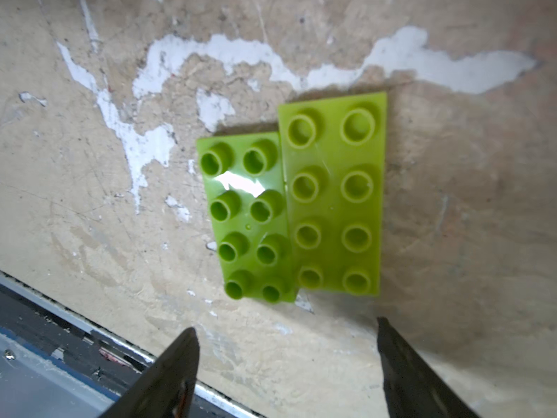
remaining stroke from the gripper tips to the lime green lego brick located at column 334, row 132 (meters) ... 0.01
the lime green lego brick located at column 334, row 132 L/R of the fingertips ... right
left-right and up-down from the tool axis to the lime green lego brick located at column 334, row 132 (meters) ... right by 0.01 / up by 0.07
